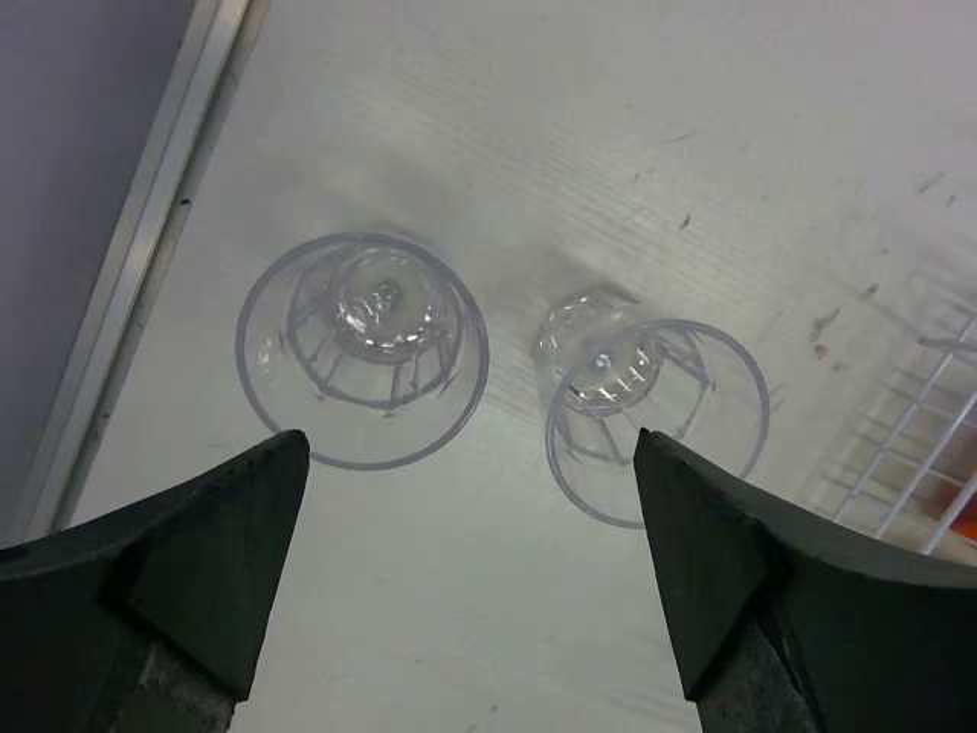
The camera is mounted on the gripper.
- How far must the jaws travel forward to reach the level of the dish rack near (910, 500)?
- 90 mm
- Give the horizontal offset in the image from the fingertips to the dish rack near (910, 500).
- right 249 mm
